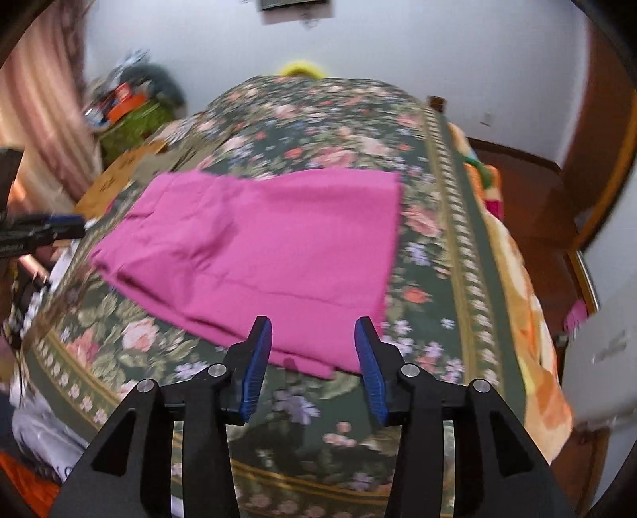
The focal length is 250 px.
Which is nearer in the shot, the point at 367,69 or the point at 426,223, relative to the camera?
the point at 426,223

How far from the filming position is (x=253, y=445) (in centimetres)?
11.7

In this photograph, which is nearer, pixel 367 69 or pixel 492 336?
pixel 492 336

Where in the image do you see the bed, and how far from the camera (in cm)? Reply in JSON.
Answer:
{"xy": [319, 116], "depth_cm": 43.5}

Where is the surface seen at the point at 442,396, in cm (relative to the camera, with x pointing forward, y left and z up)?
(6.5, -4.4, -4.4)

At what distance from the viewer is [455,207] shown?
0.287 meters

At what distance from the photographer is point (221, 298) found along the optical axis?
19.6 cm

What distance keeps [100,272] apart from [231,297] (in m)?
0.176

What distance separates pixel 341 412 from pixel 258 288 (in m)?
0.121

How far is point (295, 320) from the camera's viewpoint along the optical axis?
185 millimetres

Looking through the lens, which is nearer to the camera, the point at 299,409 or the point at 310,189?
the point at 299,409

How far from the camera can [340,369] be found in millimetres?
162

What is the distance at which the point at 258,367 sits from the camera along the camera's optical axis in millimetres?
87

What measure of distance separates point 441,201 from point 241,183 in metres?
0.275

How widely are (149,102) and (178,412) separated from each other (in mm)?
1937

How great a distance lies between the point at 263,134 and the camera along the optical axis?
411 millimetres

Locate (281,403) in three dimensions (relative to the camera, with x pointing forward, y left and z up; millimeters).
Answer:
(139, 19, -89)

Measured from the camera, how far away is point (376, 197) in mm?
275
